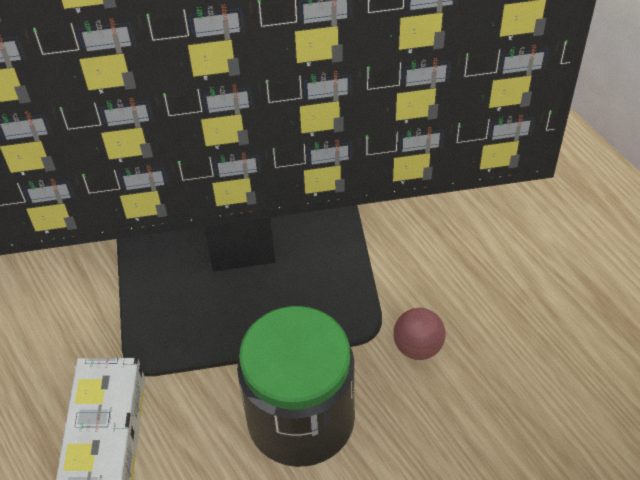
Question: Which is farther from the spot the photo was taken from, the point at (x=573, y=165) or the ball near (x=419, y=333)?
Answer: The point at (x=573, y=165).

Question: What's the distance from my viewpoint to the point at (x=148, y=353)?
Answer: 33.3in.

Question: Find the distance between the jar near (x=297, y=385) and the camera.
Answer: 28.1in.

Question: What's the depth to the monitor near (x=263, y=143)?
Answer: 29.7in.

